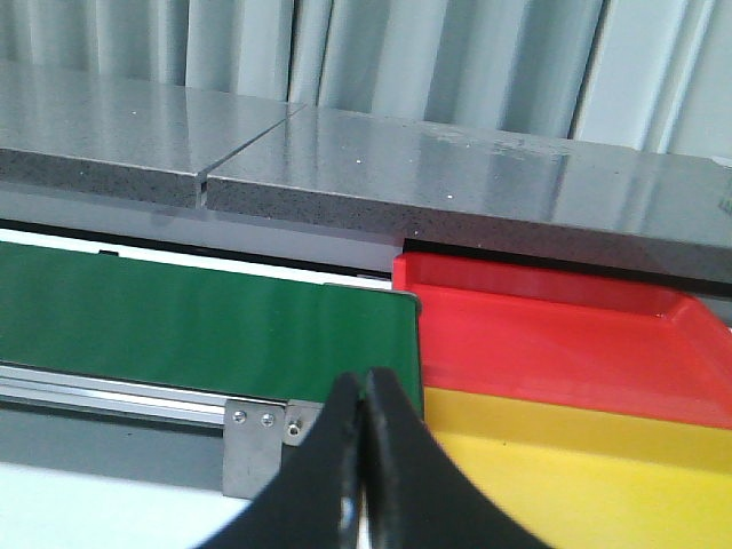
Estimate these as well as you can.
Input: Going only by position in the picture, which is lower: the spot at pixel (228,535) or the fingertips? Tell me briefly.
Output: In the picture, the spot at pixel (228,535) appears lower than the fingertips.
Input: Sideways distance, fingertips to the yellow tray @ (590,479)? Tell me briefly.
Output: Looks like 147 mm right.
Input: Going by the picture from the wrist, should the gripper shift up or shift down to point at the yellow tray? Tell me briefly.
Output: Should be down.
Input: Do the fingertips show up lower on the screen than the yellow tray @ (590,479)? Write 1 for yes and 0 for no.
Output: 0.
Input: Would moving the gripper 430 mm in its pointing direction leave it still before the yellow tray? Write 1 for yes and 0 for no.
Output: 0
